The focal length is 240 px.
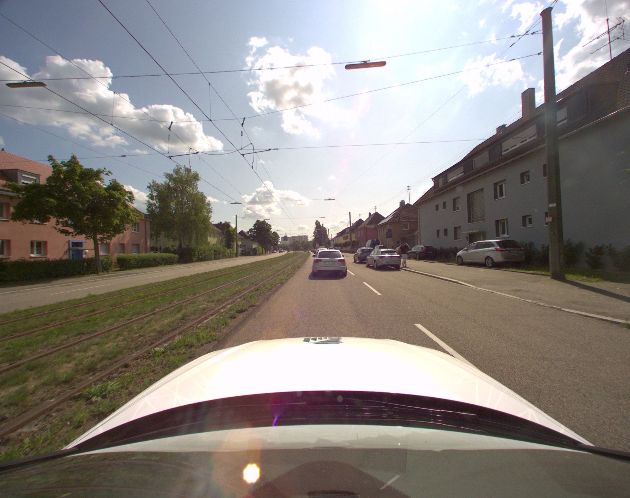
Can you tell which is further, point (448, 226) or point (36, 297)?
point (448, 226)

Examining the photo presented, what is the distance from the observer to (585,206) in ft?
38.5

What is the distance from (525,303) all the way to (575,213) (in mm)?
10348

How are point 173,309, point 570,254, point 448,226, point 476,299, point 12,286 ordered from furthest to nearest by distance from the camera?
1. point 448,226
2. point 12,286
3. point 570,254
4. point 476,299
5. point 173,309

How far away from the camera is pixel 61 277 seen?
60.1 feet

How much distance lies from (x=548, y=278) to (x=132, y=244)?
39.9m

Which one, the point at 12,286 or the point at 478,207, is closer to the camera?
the point at 12,286

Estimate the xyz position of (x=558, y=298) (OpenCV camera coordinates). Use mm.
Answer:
(6750, 1411, 6658)

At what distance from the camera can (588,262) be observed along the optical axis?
11.3 metres

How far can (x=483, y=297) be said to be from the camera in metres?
7.13

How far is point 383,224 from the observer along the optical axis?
45602mm

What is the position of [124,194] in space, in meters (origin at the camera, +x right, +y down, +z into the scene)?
(-16.38, -4.38, 19.76)

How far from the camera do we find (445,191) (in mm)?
24040

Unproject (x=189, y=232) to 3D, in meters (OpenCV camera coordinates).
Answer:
(-20.39, -2.41, 37.05)

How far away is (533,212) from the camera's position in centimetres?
1450

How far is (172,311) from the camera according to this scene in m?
5.64

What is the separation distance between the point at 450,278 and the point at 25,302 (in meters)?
16.8

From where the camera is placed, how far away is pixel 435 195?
2558 centimetres

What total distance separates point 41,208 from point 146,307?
17.8m

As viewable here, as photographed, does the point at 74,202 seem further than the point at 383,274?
Yes

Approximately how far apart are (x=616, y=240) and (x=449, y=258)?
503 inches

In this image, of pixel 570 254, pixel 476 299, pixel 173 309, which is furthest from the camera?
pixel 570 254

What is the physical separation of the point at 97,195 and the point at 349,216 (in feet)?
167
